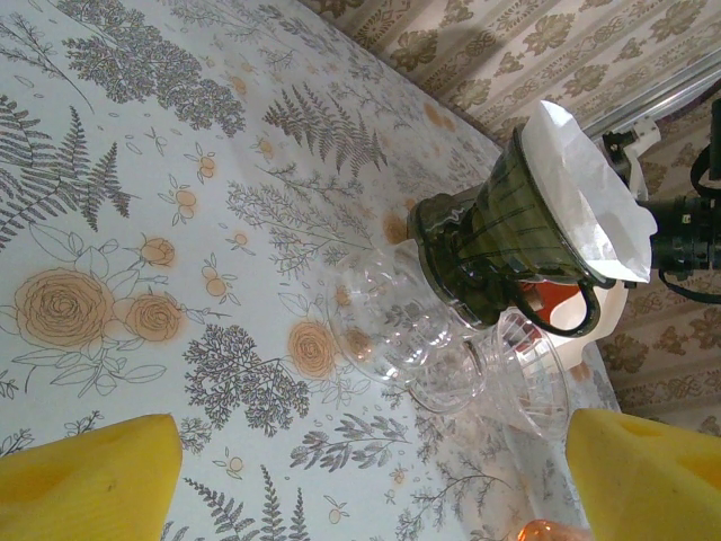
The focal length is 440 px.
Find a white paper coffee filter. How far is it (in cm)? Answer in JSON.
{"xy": [597, 230], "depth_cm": 19.8}
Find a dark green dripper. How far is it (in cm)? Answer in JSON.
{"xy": [491, 237], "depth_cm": 24.2}
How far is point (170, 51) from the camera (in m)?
0.318
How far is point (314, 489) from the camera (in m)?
0.262
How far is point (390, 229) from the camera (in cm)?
42.8
